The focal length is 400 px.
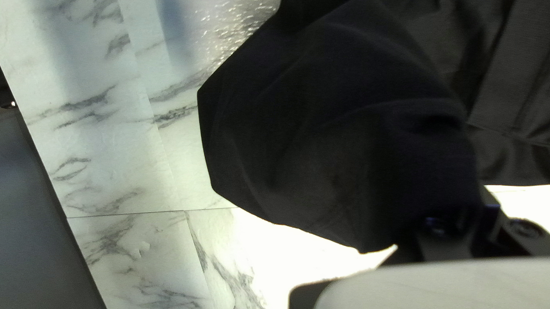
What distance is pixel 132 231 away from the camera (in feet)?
1.446

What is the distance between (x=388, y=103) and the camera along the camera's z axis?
0.440 feet

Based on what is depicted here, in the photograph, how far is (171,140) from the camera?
385 millimetres

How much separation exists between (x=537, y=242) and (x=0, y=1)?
0.451m

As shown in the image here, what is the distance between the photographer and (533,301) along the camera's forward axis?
0.228 ft

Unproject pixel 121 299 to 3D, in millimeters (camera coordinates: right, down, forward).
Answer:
(-192, 181, 487)

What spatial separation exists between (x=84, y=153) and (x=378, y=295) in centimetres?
40.9

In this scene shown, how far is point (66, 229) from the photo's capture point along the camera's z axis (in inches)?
18.54

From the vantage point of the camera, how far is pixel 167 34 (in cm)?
34.7

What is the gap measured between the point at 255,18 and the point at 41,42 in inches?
8.38

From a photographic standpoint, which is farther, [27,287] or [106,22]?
[27,287]

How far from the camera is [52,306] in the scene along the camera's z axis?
45.6 centimetres

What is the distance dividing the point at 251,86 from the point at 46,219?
1.299 ft

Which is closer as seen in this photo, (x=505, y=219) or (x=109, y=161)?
(x=505, y=219)

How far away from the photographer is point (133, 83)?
37.3 centimetres

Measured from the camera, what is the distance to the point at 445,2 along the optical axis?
0.912ft

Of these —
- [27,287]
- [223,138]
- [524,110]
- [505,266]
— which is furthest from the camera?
[27,287]

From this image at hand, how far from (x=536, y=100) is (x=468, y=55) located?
0.174ft

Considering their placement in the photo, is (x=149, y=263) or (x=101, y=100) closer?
(x=101, y=100)

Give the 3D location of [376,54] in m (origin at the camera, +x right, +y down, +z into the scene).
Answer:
(0.037, -0.036, 0.150)

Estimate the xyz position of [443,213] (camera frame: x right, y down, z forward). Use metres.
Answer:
(0.048, 0.017, 0.115)

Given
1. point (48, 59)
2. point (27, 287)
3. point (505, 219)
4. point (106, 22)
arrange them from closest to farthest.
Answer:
point (505, 219)
point (106, 22)
point (48, 59)
point (27, 287)
